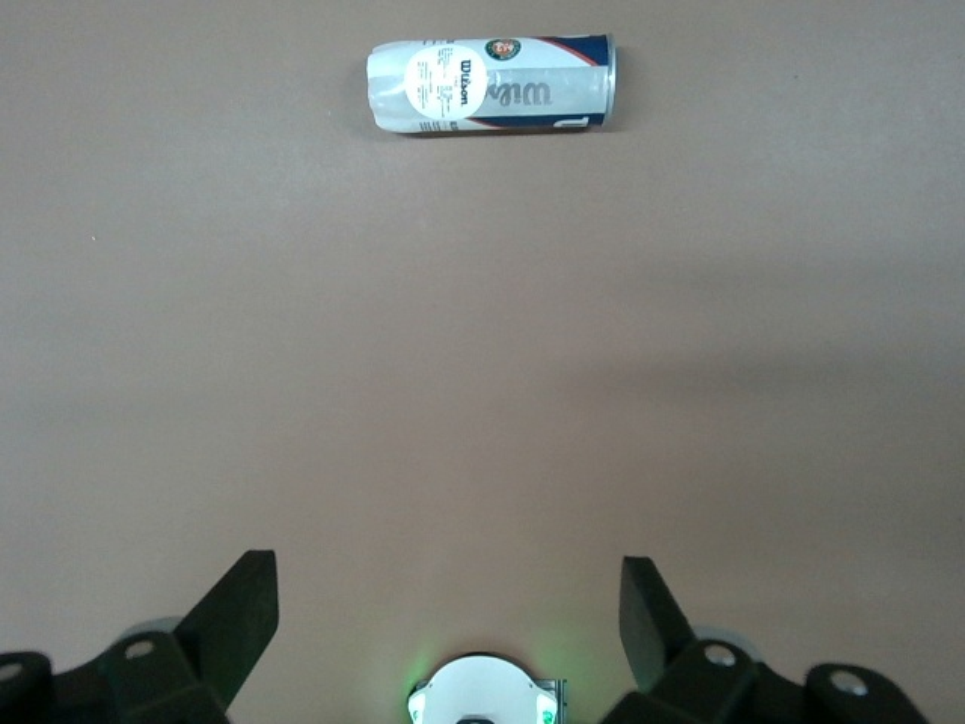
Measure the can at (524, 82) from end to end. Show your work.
Real size ≈ 21.0 cm
Opposite edges: (369, 88), (614, 80)
Size in the image = √((614 - 369)² + (88 - 80)²) = 245 px
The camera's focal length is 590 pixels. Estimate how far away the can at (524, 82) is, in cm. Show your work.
Distance from the camera = focal length × real size / size in the image = 590 × 21.0 / 245 = 50.6 cm
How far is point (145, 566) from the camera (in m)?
0.724
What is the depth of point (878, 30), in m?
0.532
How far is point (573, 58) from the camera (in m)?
0.484
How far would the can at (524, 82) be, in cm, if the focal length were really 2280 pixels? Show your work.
Distance from the camera = focal length × real size / size in the image = 2280 × 21.0 / 245 = 195.4 cm
